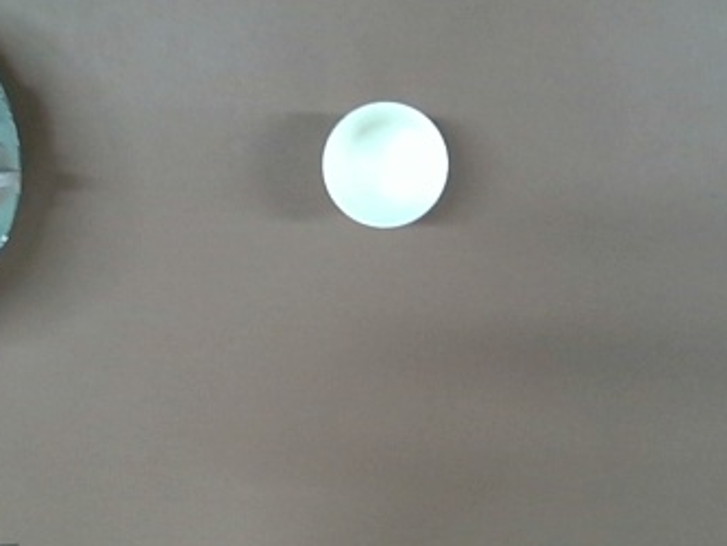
<question>camera to point (323, 410) distance pls
(Unit: cm)</question>
<answer>The depth is 64.3 centimeters.</answer>
<question>the depth at point (210, 490)? (Unit: cm)</question>
<answer>65.5 centimeters.</answer>
<question>What's the range from the camera to point (436, 455)? (Unit: cm)</question>
<answer>65.1 centimeters.</answer>
<question>Check: point (593, 222) nearer than 30 centimeters to camera? (Y/N)</question>
<answer>N</answer>
<question>What distance separates point (451, 44) from the camera? (Unit: cm)</question>
<answer>The camera is 59.1 centimeters from point (451, 44).</answer>
<question>Tell me if point (318, 122) is beyond 150 centimeters from the camera. (Y/N)</question>
<answer>N</answer>
<question>Find the distance between point (273, 531) and point (323, 410). (Unit: cm)</question>
<answer>~11.0 centimeters</answer>
<question>point (273, 531) further than 30 centimeters from cam
(Y/N)</question>
<answer>Y</answer>
